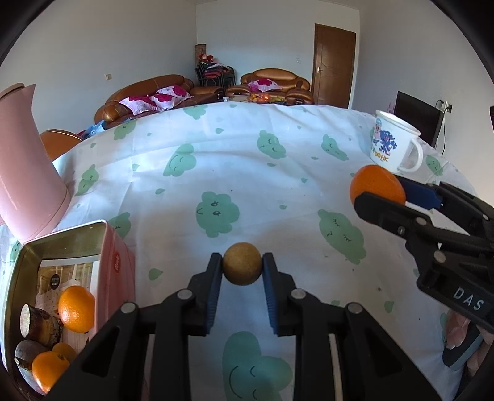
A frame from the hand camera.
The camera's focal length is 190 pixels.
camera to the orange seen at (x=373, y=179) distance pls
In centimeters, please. 10.4 cm
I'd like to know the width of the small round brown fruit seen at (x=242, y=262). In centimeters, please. 2.3 cm
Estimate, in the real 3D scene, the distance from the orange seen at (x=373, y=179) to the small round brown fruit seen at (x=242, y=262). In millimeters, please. 101 mm
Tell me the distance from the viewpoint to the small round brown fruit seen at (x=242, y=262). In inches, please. 4.1 in
